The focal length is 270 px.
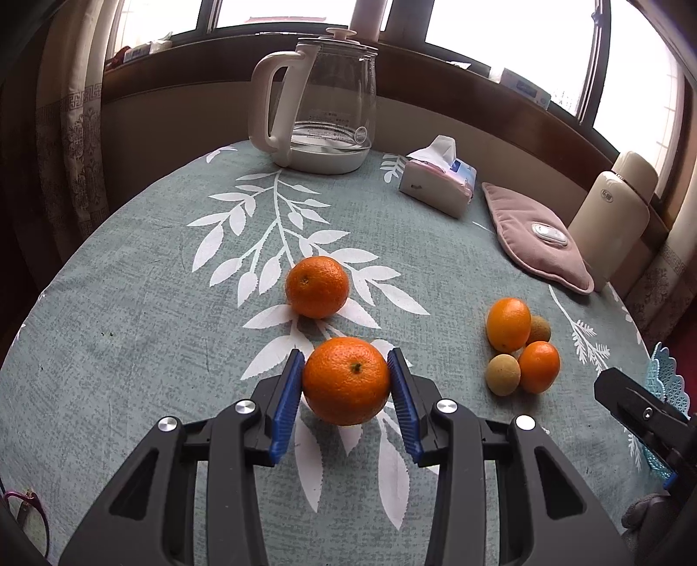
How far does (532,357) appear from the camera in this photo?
14.6 cm

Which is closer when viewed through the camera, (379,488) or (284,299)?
(379,488)

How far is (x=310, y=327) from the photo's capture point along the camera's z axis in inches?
6.54

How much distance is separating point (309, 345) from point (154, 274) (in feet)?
0.413

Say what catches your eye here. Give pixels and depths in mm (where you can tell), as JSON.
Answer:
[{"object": "flask", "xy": [610, 218]}, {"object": "tabletop", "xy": [131, 348], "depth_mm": 119}, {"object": "kettle", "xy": [325, 100], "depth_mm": 290}, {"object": "tissue pack", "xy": [438, 183], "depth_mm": 305}, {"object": "orange", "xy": [346, 380], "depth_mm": 99}]

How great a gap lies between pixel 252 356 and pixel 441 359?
12.0 cm

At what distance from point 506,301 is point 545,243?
0.189 meters

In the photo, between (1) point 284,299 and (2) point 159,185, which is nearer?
(1) point 284,299

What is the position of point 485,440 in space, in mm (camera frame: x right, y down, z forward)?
(43, 47, 65)

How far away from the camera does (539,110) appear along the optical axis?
35.5cm

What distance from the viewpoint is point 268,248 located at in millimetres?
205

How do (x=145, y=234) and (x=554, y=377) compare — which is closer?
(x=554, y=377)

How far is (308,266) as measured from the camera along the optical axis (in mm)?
157

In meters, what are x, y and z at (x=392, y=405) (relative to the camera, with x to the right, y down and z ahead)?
(0.026, 0.066, 0.138)

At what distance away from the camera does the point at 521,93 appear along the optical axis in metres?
0.345

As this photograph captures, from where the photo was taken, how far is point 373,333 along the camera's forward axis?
17.3 centimetres

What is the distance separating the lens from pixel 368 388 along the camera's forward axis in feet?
0.327

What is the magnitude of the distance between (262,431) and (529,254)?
323 mm
